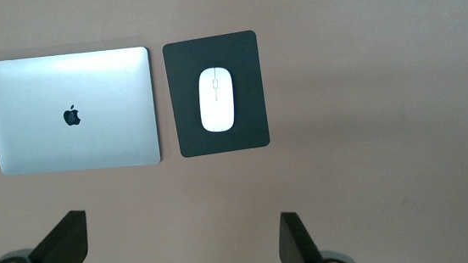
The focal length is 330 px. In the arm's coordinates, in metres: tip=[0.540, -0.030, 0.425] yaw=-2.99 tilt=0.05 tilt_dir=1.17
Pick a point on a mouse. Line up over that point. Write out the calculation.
Mouse: pixel (216, 104)
Spot straight below the gripper: (204, 108)
Offset right in the image ≈ 0.022 m
Offset up in the image ≈ 0.008 m
Image right, in the arm's axes = (cos(yaw), sin(yaw)) = (cos(-2.99), sin(-2.99)) = (-0.989, -0.151)
Image up, in the arm's axes = (-sin(yaw), cos(yaw)) = (0.151, -0.989)
Move = offset right × image right + offset up × image up = 0.022 × (-0.989, -0.151) + 0.008 × (0.151, -0.989) = (-0.021, -0.011) m
Target = tip + move = (0.540, -0.030) + (-0.021, -0.011) = (0.519, -0.041) m
Distance to move = √((-0.021)² + (-0.011)²) = 0.024 m
Already lined up (within 0.02 m)? 0.024 ≥ 0.02, so no
